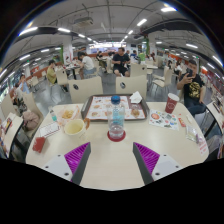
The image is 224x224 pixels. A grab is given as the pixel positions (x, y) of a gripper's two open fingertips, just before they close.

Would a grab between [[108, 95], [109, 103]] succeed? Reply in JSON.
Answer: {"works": false, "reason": "finger_hits_object"}

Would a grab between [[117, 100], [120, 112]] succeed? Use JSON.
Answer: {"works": true}

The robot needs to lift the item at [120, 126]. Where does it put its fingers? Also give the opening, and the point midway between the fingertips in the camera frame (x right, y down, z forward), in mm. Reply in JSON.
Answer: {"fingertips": [[104, 106], [127, 105]], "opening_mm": 80, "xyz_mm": [13, -21, 306]}

